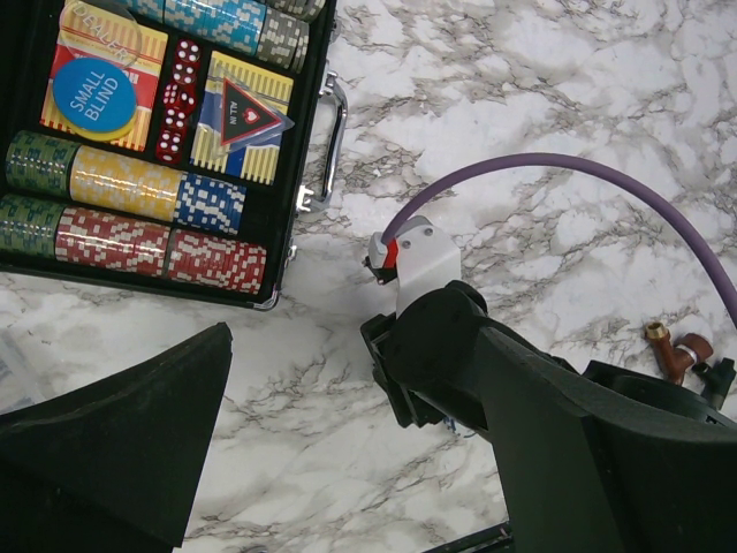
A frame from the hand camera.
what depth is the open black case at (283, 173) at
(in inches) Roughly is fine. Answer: 15 in
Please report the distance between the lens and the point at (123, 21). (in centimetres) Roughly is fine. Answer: 32 cm
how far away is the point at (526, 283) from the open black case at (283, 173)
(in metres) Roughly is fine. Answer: 0.30 m
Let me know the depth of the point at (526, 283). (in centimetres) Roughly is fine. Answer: 52 cm
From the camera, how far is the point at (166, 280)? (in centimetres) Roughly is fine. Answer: 34 cm
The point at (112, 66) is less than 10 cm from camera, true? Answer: No
